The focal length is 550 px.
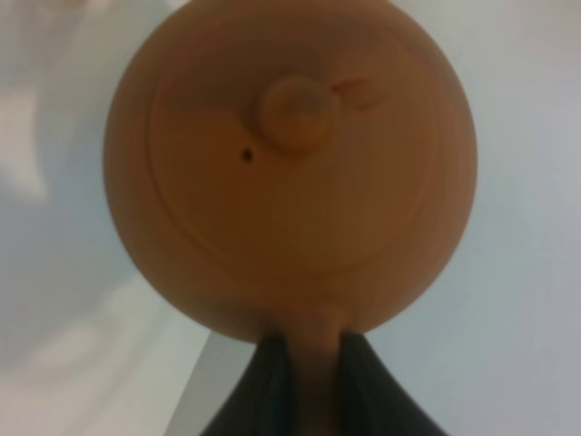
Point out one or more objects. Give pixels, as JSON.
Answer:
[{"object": "loop handle", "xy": [311, 341]}]

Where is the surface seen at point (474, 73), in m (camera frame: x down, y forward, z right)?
(-0.084, 0.323, 0.105)

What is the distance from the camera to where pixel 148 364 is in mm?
308

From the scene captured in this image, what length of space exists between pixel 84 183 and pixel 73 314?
0.06 meters

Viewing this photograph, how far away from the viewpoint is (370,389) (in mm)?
91

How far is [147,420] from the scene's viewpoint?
0.33 meters

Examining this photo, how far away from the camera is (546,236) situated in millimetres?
353

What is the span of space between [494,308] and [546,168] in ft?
0.31

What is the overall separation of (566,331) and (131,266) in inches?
11.12

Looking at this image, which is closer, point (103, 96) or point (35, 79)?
point (35, 79)

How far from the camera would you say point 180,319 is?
31.9 cm

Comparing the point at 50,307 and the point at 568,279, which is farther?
the point at 568,279

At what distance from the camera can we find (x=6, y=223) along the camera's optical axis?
197 mm

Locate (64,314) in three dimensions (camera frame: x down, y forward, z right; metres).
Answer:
(0.041, 0.239, -0.097)

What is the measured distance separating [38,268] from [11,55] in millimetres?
82

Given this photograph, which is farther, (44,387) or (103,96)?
(44,387)

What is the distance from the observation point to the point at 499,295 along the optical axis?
1.173 feet

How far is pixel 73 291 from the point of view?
237 millimetres
